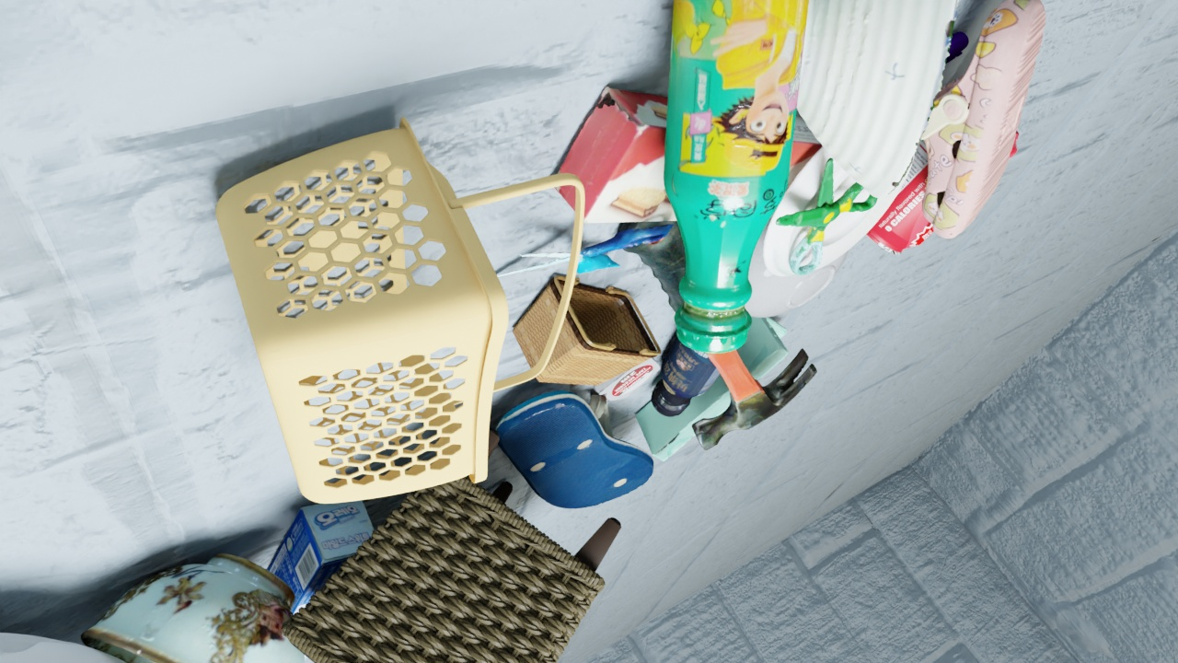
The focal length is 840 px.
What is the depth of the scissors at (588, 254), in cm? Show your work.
Edge pixels: (497, 275), (670, 231)
Real span across the view ≈ 11.8 cm
Apparent span = √((670 − 497)² + (275 − 231)²) = 179 px
Depth = focal length × real span ÷ apparent span = 840 × 11.8 ÷ 179 = 55.4 cm
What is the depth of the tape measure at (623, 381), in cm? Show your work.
Edge pixels: (595, 391), (660, 357)
Real span across the view ≈ 7.0 cm
Apparent span = √((660 − 595)² + (391 − 357)²) = 73 px
Depth = focal length × real span ÷ apparent span = 840 × 7.0 ÷ 73 = 80.5 cm
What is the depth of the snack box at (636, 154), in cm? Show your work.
Edge pixels: (573, 137), (794, 174)
Real span across the view ≈ 15.4 cm
Apparent span = √((794 − 573)² + (174 − 137)²) = 224 px
Depth = focal length × real span ÷ apparent span = 840 × 15.4 ÷ 224 = 57.8 cm
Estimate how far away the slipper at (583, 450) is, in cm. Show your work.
Edge pixels: (514, 407), (620, 496)
Real span across the view ≈ 13.8 cm
Apparent span = √((620 − 514)² + (496 − 407)²) = 138 px
Depth = focal length × real span ÷ apparent span = 840 × 13.8 ÷ 138 = 84.0 cm
